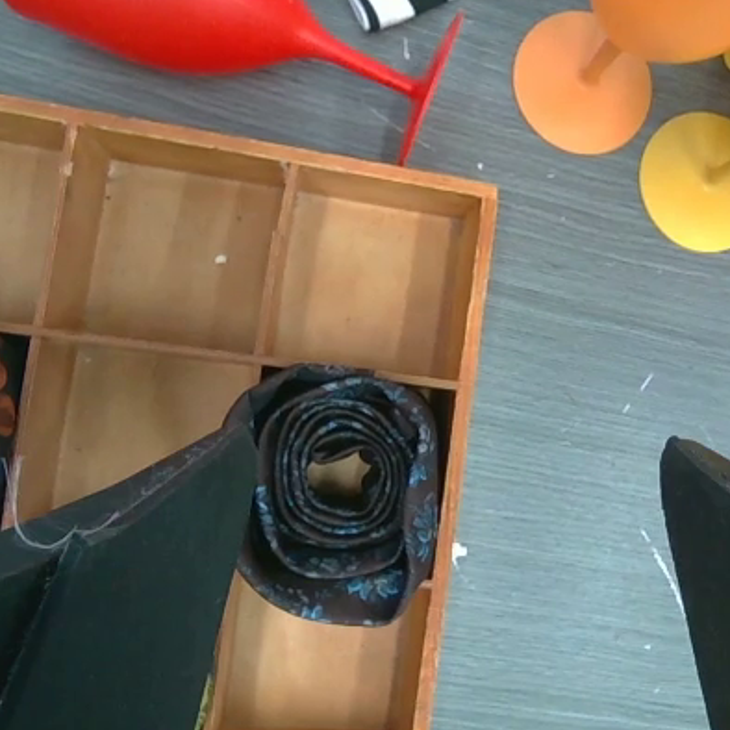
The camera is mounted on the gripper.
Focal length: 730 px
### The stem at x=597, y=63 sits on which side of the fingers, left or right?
right

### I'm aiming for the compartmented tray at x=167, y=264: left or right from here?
left

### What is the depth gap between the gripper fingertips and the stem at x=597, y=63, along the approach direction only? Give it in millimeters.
254mm

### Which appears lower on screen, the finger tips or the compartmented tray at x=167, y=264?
the finger tips

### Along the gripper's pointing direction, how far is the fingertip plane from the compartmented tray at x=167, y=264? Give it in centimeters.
16.1cm

